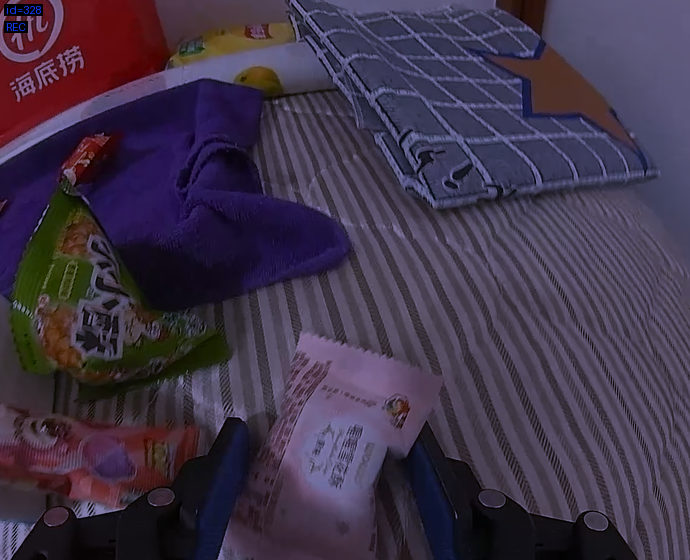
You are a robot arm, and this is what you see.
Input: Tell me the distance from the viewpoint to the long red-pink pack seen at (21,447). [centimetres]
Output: 6.2 cm
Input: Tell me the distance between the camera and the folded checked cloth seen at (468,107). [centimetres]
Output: 22.6 cm
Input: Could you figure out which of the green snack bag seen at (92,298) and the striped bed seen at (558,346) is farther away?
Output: the striped bed
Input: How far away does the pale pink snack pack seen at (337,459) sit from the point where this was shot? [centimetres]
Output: 9.2 cm
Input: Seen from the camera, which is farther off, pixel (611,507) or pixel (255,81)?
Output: pixel (255,81)
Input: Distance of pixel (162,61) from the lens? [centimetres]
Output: 29.5 cm
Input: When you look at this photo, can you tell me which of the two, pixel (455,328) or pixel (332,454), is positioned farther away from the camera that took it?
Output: pixel (455,328)
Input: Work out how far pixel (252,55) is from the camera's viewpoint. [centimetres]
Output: 27.8 cm
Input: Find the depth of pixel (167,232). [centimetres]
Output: 12.9 cm
